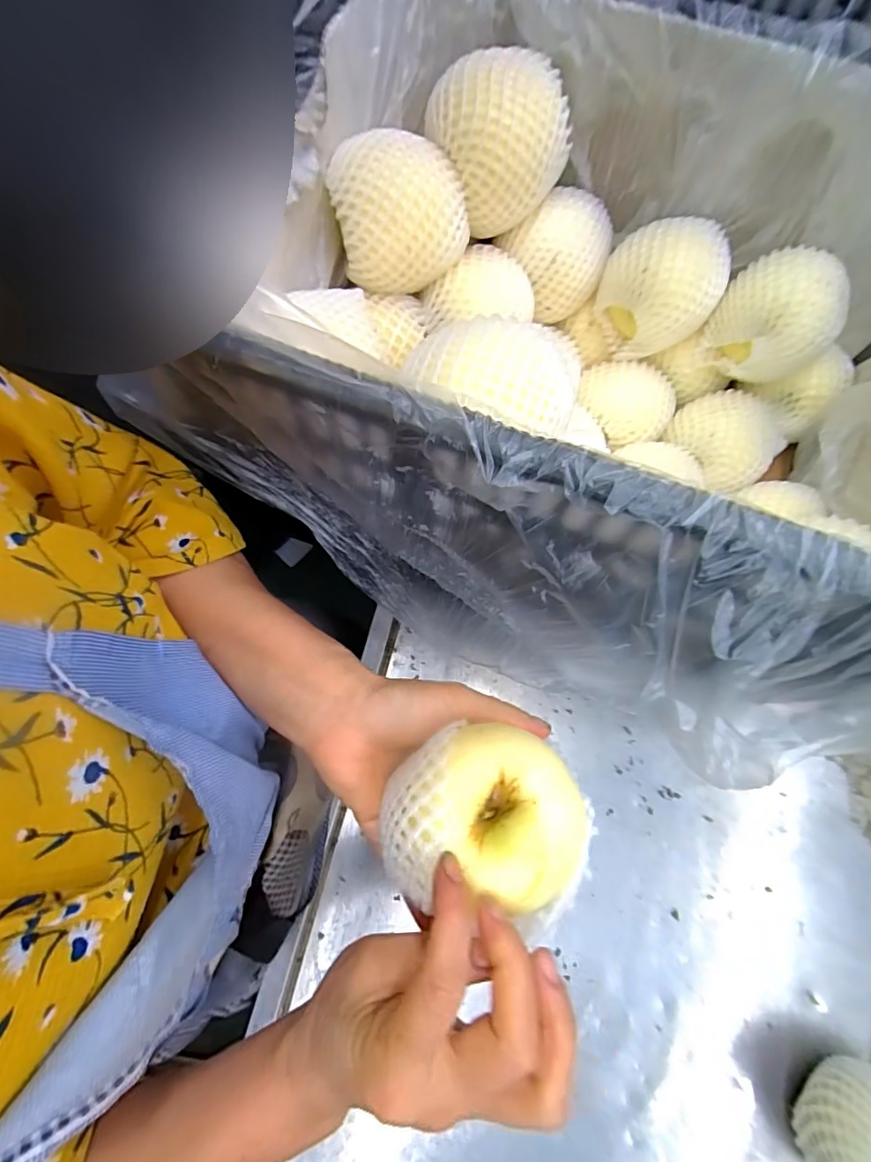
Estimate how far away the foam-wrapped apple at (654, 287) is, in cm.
39.1
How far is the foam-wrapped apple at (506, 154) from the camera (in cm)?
34.4
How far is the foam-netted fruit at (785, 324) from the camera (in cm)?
38.0
